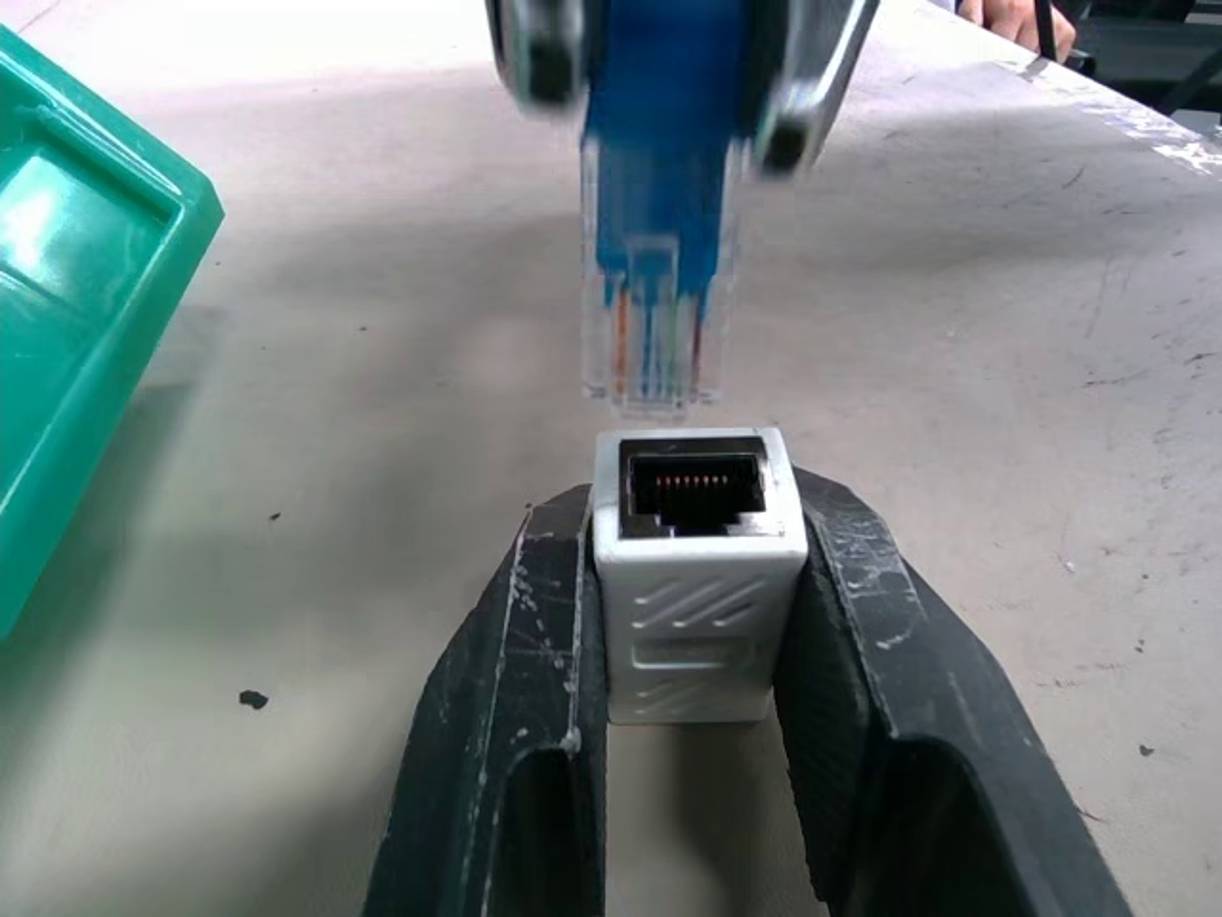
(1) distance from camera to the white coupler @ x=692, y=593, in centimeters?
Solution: Close to 7.6 centimeters.
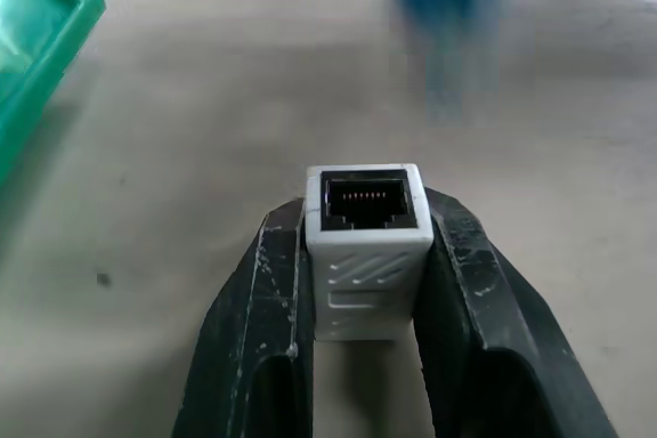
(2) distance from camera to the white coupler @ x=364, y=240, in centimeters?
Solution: Close to 7.4 centimeters.
